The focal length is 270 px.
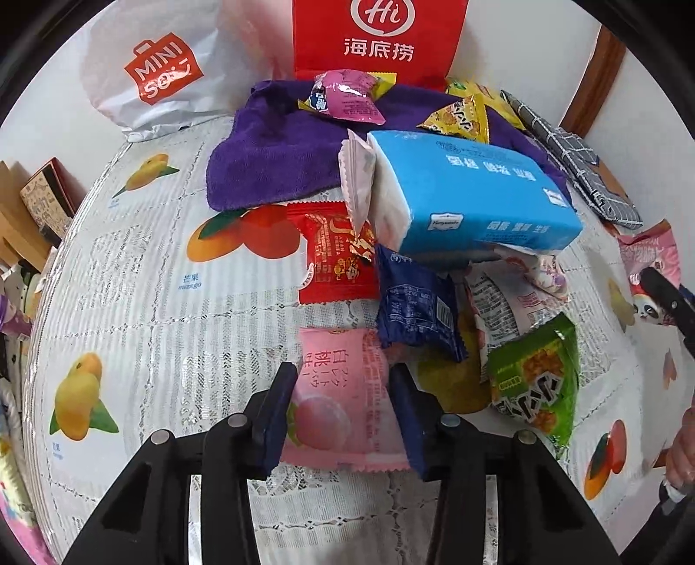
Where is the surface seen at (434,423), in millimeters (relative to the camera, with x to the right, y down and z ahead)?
(28, 37, 72)

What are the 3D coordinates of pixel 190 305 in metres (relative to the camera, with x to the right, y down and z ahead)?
(-0.092, 0.002, 0.144)

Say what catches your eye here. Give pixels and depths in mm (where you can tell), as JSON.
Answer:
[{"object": "green packet", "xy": [538, 378], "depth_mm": 87}, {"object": "pink peach snack packet", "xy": [343, 404]}, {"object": "blue tissue pack", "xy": [468, 204], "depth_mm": 119}, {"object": "dark blue packet", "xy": [412, 304], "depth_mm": 119}, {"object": "red packet", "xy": [334, 256], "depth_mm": 140}]

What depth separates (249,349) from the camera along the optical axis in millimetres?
135

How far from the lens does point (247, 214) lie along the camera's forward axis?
0.18 metres

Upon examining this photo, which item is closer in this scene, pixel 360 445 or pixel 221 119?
pixel 360 445

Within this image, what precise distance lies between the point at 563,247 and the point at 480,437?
0.18 m

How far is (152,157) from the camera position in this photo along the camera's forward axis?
0.741 feet

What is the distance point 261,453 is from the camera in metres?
0.06

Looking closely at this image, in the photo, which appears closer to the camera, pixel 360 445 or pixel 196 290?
pixel 360 445

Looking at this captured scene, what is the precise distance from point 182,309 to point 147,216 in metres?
0.11

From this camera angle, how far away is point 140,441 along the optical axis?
0.10 metres

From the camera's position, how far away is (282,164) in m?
0.17

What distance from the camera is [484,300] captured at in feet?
0.46

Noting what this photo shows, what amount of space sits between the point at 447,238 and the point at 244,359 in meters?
0.12

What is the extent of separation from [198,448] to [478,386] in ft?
0.44

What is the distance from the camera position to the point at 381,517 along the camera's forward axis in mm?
95
